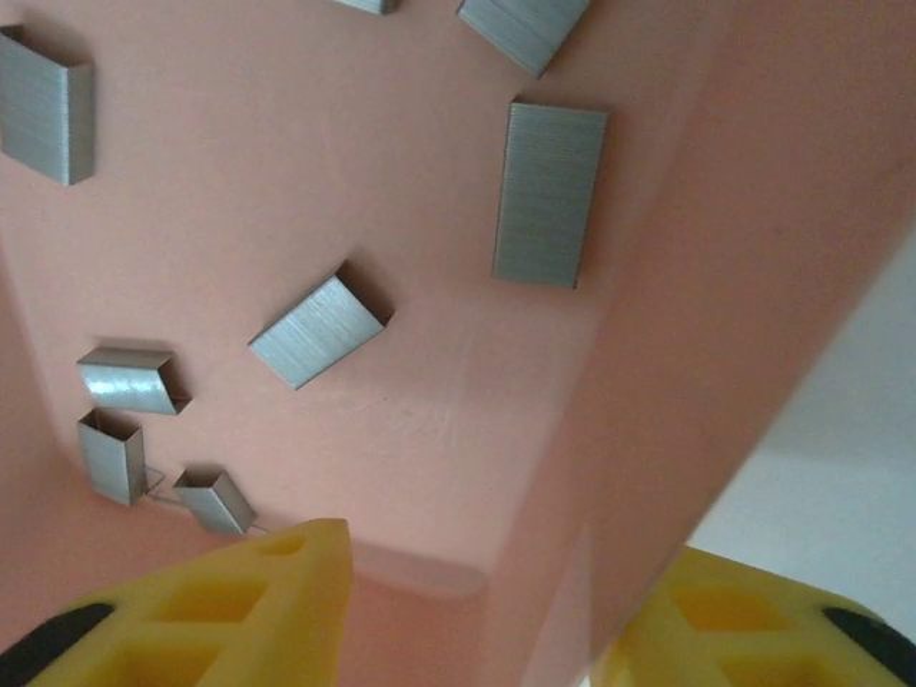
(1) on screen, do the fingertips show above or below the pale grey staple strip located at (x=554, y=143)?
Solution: Below.
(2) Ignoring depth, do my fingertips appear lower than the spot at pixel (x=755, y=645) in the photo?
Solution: No.
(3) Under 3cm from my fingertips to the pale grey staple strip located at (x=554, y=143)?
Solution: No.
